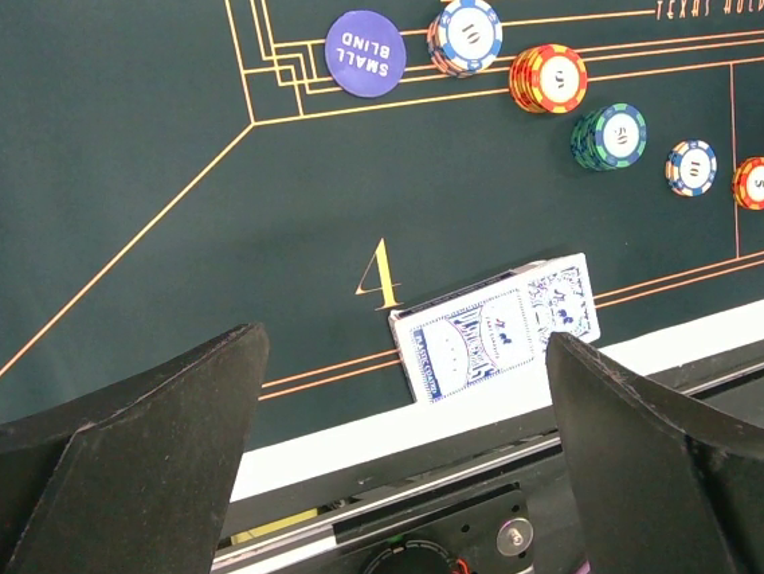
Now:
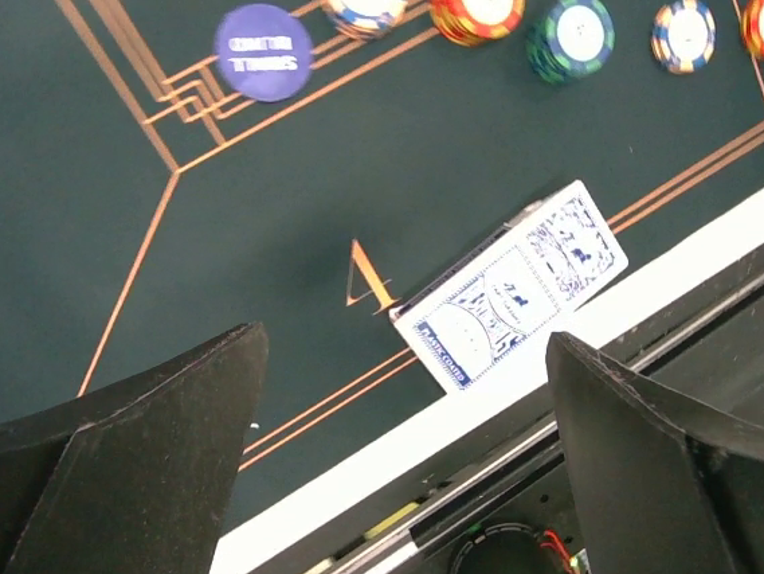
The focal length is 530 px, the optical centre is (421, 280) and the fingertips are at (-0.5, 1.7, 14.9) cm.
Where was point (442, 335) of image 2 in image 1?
[431, 346]
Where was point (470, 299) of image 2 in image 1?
[465, 322]
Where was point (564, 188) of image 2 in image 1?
[568, 256]
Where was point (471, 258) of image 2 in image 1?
[476, 288]
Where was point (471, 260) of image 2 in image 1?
[476, 289]
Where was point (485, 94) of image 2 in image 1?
[528, 155]
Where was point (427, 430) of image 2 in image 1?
[385, 431]
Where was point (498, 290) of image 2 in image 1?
[490, 323]
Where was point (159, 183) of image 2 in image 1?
[234, 128]
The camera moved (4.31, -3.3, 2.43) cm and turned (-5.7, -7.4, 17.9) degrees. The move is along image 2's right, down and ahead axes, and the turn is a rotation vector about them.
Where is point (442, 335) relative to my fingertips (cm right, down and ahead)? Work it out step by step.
Same point in image 1: (431, 346)
Lens distortion: small
Corrected for the turn = (431, 346) rotated by (5.7, 7.4, -17.9) degrees = (510, 277)
Parallax in x = 510 - 442 = 68 px
Pixels from centre = 510 - 421 = 89 px
Depth = (focal length * move right - pixels from centre * move ahead) / parallax = (530 * 4.31 - 89 * 2.43) / 68 = (2284.3 - 216.27) / 68 = 2068.03 / 68 = 30.4 cm
Right of the camera = (x - centre x) * depth / focal length = (442 - 421) * 30.4 / 530 = 1.2 cm
Down from the camera = (y - centre y) * depth / focal length = (335 - 280) * 30.4 / 530 = 3.2 cm
From the fingertips = (right, down, depth) - fingertips = (1.2, 3.2, 30.4) - (-0.5, 1.7, 14.9) = (1.7, 1.5, 15.5) cm
Between the fingers? no
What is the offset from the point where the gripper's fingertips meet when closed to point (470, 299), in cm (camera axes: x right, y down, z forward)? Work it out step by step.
Same point in image 1: (465, 322)
Lens distortion: small
Corrected for the turn = (465, 322) rotated by (5.7, 7.4, -17.9) degrees = (537, 244)
Parallax in x = 537 - 470 = 67 px
Pixels from centre = 537 - 421 = 116 px
Depth = (focal length * move right - pixels from centre * move ahead) / parallax = (530 * 4.31 - 116 * 2.43) / 67 = (2284.3 - 281.88) / 67 = 2002.42 / 67 = 29.9 cm
Right of the camera = (x - centre x) * depth / focal length = (470 - 421) * 29.9 / 530 = 2.8 cm
Down from the camera = (y - centre y) * depth / focal length = (299 - 280) * 29.9 / 530 = 1.1 cm
From the fingertips = (right, down, depth) - fingertips = (2.8, 1.1, 29.9) - (-0.5, 1.7, 14.9) = (3.3, -0.6, 15.0) cm
Between the fingers? no
